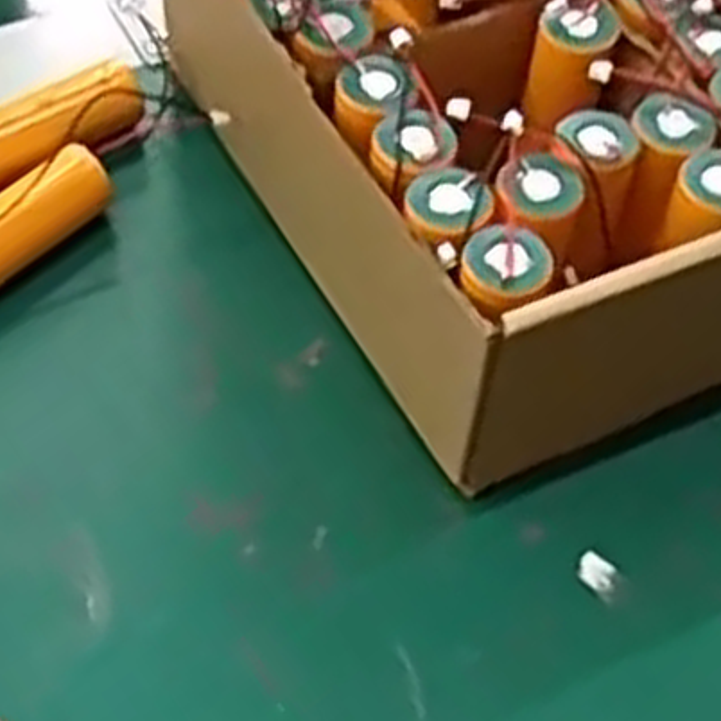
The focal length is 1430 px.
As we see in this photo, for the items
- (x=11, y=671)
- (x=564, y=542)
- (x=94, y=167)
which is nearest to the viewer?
(x=11, y=671)

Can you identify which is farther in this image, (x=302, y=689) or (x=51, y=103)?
(x=51, y=103)

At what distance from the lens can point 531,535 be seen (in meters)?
0.383

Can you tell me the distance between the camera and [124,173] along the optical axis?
0.452 meters

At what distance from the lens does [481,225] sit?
34.8cm

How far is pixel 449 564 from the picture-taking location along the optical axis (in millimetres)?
376

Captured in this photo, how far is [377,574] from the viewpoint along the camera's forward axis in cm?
37.3

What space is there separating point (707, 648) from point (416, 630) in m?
0.076

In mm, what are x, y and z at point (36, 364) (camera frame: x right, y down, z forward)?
(-93, 1, 407)

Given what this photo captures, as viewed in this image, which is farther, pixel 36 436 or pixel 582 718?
pixel 36 436

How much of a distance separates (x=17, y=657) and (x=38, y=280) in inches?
4.99

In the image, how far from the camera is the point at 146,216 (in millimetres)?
445

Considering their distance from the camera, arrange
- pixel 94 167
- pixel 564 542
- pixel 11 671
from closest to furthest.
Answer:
pixel 11 671, pixel 564 542, pixel 94 167

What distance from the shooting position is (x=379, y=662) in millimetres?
358

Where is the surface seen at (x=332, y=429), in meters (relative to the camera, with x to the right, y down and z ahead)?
(-0.008, 0.020, 0.400)

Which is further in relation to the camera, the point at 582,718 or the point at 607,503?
the point at 607,503

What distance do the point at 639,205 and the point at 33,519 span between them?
0.176 metres

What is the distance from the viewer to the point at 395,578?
0.372 meters

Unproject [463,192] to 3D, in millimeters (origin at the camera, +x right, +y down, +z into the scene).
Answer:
(25, -41, 357)

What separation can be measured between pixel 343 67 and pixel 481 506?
122 mm

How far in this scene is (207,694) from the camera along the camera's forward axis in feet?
1.146

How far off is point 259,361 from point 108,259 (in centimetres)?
6.1

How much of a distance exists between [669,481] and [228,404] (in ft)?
0.410
